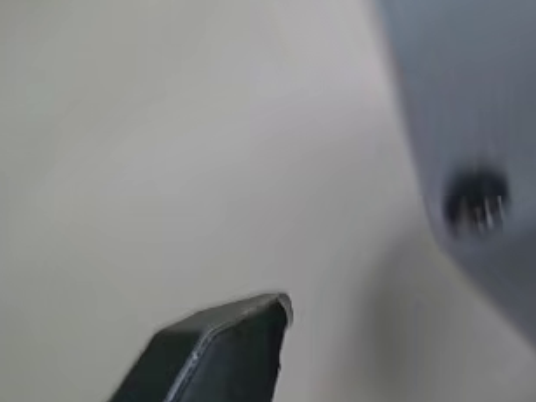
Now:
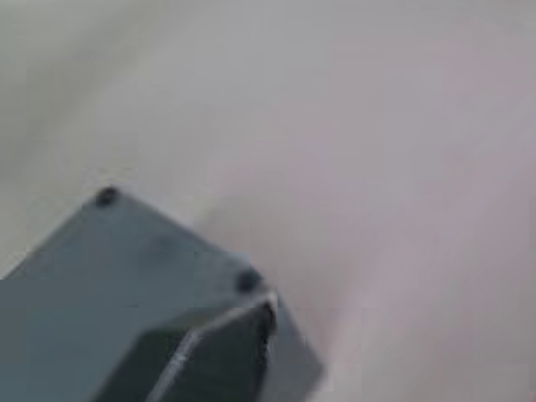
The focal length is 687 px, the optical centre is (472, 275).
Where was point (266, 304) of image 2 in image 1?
on the gripper
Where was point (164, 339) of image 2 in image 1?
on the gripper
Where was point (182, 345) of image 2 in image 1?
on the gripper
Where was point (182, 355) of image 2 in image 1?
on the gripper
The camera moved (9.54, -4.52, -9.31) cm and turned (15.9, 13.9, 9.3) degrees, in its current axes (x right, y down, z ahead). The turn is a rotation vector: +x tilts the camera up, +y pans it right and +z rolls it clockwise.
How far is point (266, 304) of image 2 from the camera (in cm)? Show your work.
In image 1: it moves with the camera, so can't triangulate
Depth ≈ 10.4 cm
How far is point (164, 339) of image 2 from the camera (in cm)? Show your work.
In image 1: it moves with the camera, so can't triangulate
Depth ≈ 7.6 cm
